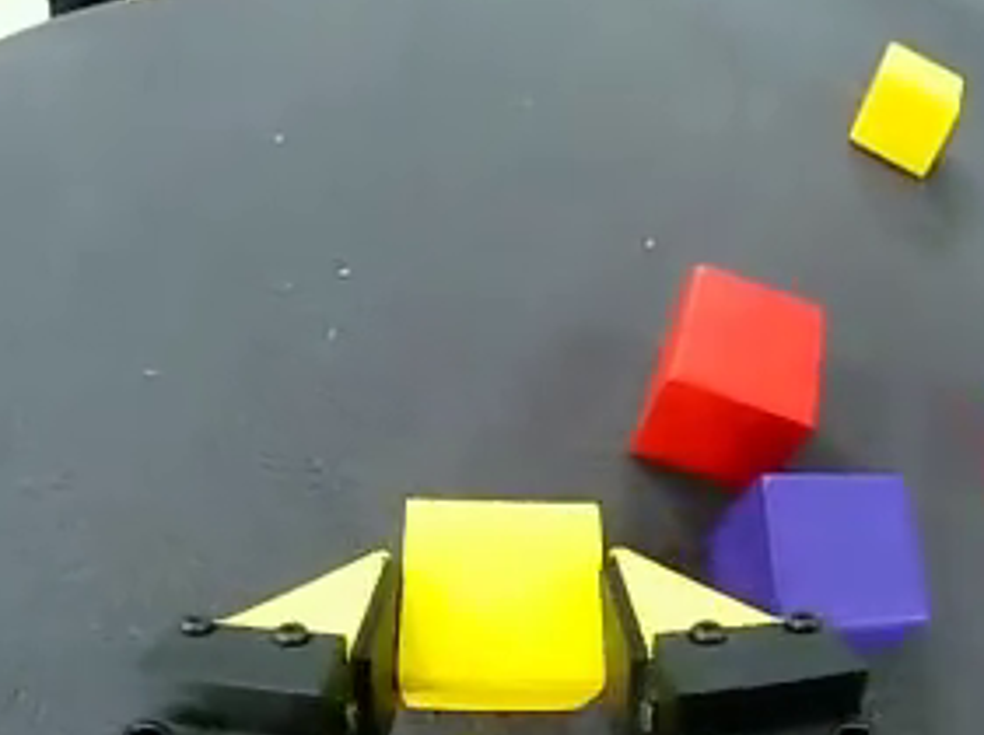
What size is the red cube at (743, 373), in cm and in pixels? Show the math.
Physical size: about 4.1 cm
Opposite edges: (709, 476), (772, 287)
Size in the image = sqrt((772 - 709)^2 + (476 - 287)^2) = 199 px
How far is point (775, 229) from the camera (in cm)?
20.3
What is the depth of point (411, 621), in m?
0.098
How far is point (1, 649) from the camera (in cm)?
10.9
